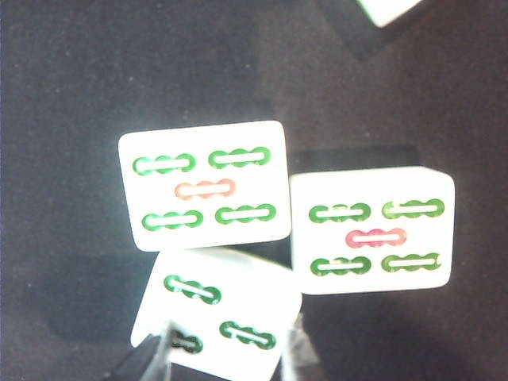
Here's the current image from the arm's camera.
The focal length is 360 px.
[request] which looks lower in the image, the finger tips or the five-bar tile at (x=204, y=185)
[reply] The finger tips.
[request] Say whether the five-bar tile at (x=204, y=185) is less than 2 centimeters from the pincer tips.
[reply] No.
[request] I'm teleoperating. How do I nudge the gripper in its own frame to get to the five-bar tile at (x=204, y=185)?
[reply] Left: 0.7 centimeters, up: 3.2 centimeters, forward: 2.4 centimeters.
